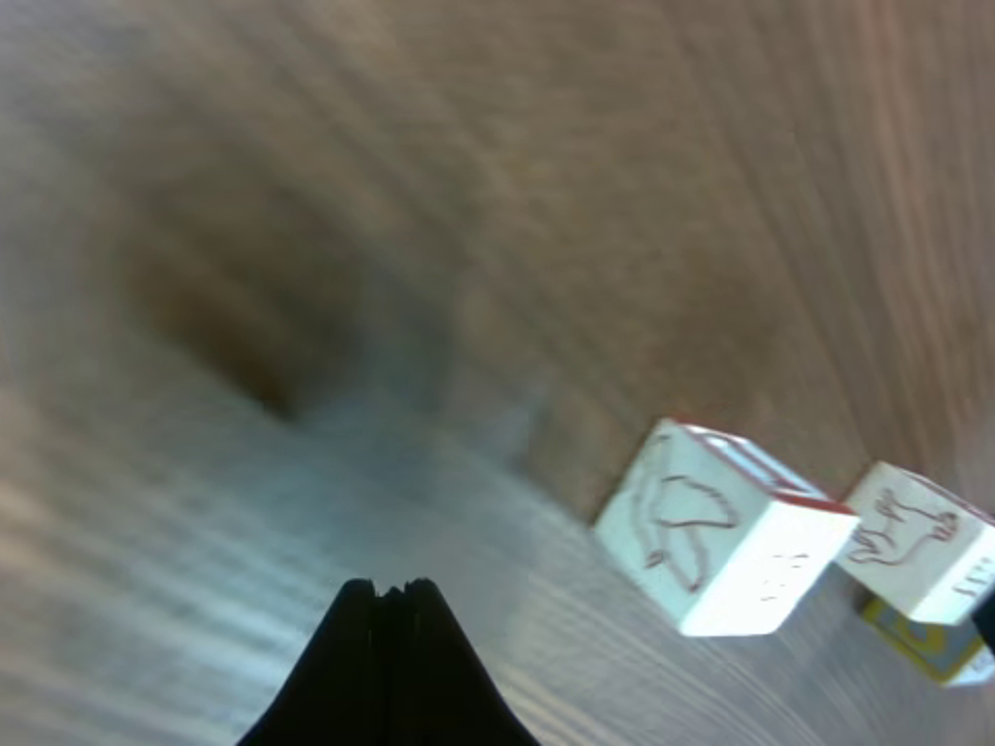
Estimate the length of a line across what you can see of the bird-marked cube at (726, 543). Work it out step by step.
Real size: about 4.1 cm
Edge pixels: (627, 474), (802, 596)
Apparent size = sqrt((802 - 627)^2 + (596 - 474)^2) = 213 px
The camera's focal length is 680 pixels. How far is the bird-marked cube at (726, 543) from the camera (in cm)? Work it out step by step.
Distance = focal length * real size / apparent size = 680 * 4.1 / 213 = 13.1 cm
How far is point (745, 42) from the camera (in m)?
0.103
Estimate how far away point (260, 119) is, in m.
0.081
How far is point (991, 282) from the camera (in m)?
0.164
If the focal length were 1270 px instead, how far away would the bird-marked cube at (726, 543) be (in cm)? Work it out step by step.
Distance = focal length * real size / apparent size = 1270 * 4.1 / 213 = 24.4 cm
